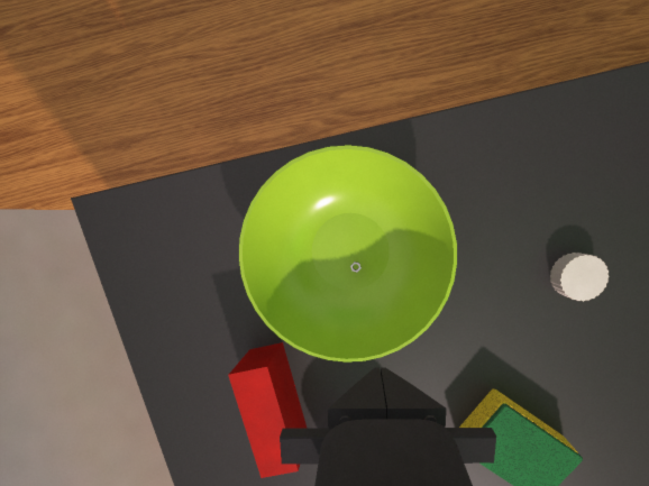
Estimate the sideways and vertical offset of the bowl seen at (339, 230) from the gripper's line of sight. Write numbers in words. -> Left: three centimetres and up: seven centimetres.
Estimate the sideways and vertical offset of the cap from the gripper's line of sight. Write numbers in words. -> Right: twenty-one centimetres and up: two centimetres.
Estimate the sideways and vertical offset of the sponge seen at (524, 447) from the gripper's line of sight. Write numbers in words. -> Right: sixteen centimetres and down: fifteen centimetres.
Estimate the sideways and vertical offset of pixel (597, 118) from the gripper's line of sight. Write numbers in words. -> Right: twenty-two centimetres and up: eighteen centimetres.
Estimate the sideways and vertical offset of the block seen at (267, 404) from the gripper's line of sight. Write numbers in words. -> Left: ten centimetres and down: nine centimetres.
